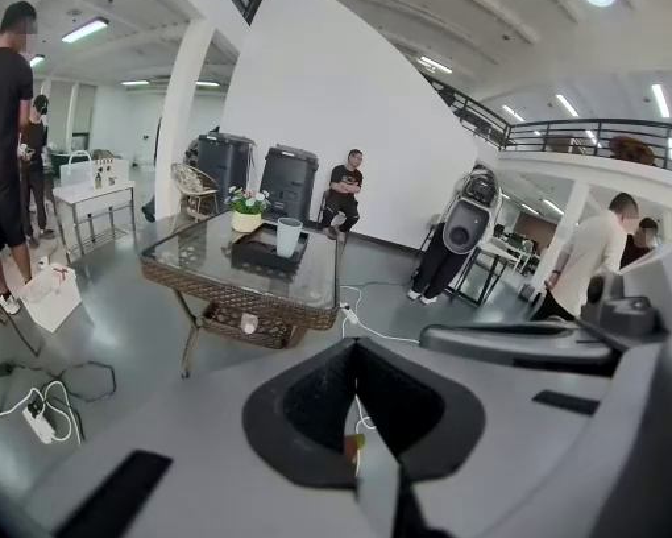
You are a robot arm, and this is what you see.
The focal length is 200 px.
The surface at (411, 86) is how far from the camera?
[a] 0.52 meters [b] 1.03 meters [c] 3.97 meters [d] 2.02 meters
d
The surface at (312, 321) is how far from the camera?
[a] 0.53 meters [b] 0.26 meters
a
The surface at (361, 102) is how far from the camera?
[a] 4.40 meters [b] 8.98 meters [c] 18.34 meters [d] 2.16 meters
d
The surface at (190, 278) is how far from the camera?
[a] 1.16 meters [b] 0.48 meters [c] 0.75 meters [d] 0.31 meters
b
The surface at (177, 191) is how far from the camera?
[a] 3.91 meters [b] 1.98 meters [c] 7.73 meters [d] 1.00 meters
b
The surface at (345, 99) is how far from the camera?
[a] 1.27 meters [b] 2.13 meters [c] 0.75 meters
b
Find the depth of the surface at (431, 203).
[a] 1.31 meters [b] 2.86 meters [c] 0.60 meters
b
